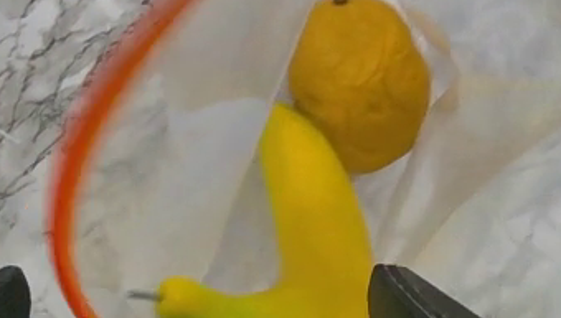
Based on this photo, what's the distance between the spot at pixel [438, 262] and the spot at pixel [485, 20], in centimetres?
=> About 14.9 centimetres.
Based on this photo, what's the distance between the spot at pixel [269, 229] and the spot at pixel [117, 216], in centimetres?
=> About 7.6 centimetres.
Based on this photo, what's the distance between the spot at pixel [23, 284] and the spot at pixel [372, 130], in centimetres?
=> About 22.1 centimetres.
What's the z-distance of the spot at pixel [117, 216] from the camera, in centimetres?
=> About 33.9 centimetres.
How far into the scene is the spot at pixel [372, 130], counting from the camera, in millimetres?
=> About 336 millimetres.
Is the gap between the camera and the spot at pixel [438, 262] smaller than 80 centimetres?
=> Yes.
